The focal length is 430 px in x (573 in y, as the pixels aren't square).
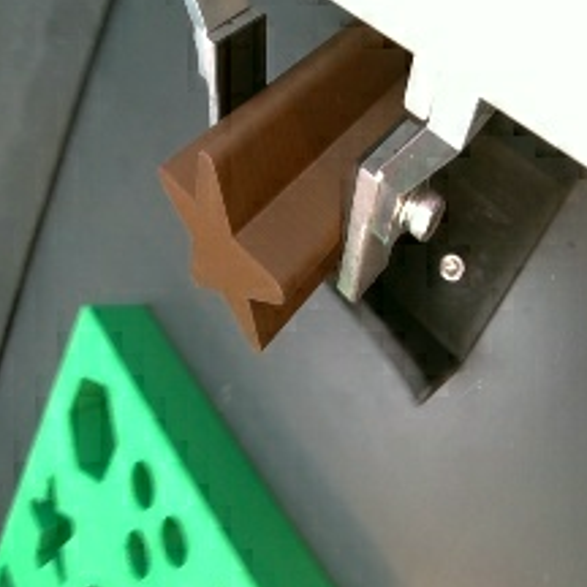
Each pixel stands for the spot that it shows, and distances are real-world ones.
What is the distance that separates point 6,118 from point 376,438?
349 millimetres

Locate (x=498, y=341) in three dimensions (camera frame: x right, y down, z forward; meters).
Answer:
(0.094, 0.016, 0.201)

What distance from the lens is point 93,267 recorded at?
344mm

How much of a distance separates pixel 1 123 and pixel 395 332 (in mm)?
355

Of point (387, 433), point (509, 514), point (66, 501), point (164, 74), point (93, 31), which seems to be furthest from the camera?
point (93, 31)

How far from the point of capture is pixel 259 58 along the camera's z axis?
0.144 meters

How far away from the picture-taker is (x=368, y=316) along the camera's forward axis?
0.170m

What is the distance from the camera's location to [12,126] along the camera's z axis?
34.3cm

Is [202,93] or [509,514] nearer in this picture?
[509,514]

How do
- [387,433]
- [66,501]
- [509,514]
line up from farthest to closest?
[66,501], [387,433], [509,514]

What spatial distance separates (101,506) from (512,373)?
241 millimetres

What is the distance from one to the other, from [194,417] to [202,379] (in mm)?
27

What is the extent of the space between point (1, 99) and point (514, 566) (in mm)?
426

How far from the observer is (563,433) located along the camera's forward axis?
0.619 ft

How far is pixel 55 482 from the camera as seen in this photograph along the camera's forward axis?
28.6 centimetres

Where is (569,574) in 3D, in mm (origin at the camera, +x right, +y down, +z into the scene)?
(117, 90, 187)

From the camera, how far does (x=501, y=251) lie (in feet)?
0.638

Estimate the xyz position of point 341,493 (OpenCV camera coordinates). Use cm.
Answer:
(2.6, 8.3, 23.7)

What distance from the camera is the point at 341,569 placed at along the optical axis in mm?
237

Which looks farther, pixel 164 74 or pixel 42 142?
pixel 42 142

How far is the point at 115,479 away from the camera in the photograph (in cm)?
25.5

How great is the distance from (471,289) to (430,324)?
0.072 ft

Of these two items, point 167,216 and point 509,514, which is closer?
point 509,514
